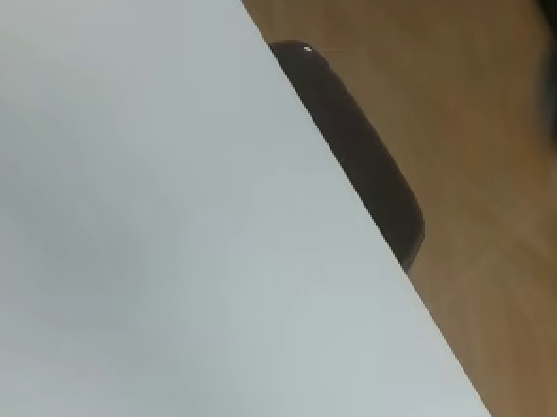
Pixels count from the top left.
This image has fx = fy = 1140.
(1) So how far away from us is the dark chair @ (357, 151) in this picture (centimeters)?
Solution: Roughly 105.2 centimeters
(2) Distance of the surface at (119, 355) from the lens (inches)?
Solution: Roughly 16.2 inches
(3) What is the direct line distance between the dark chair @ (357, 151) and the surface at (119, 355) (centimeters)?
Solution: Roughly 66.3 centimeters
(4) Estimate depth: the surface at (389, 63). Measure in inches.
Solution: Roughly 98.3 inches
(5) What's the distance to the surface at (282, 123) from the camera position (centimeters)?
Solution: Roughly 55.0 centimeters
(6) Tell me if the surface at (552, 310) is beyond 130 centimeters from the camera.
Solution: Yes
